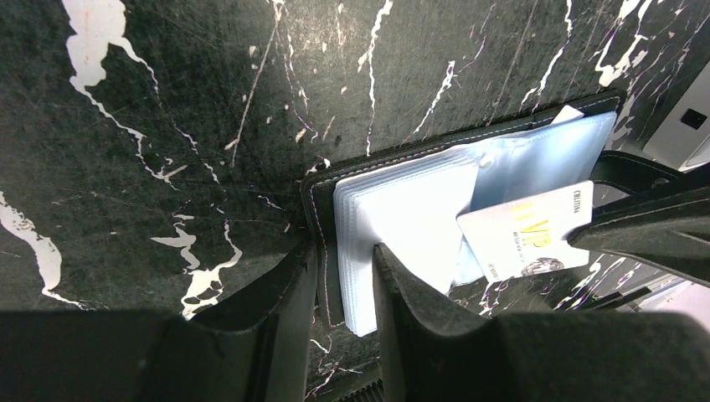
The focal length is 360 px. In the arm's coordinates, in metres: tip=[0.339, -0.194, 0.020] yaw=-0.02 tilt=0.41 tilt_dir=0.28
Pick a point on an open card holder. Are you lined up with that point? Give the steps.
Open card holder: pixel (318, 201)
Where the gripper would land: (342, 247)
Error right in the picture ≈ -0.007 m
Error up in the picture ≈ 0.025 m
Picture right, in the arm's axes = (cos(yaw), sin(yaw)) = (cos(-0.02), sin(-0.02)) = (1.000, -0.020)
Picture up, in the arm's axes = (-sin(yaw), cos(yaw)) = (0.020, 1.000)
Move = error right × picture right + error up × picture up = -0.007 × (1.000, -0.020) + 0.025 × (0.020, 1.000) = (-0.007, 0.025) m
Goal = tip + move = (0.339, -0.194) + (-0.007, 0.025) = (0.332, -0.169) m
Length of the move = √((-0.007)² + 0.025²) = 0.026 m
Lined up (within 0.02 m)? 0.026 ≥ 0.02, so no
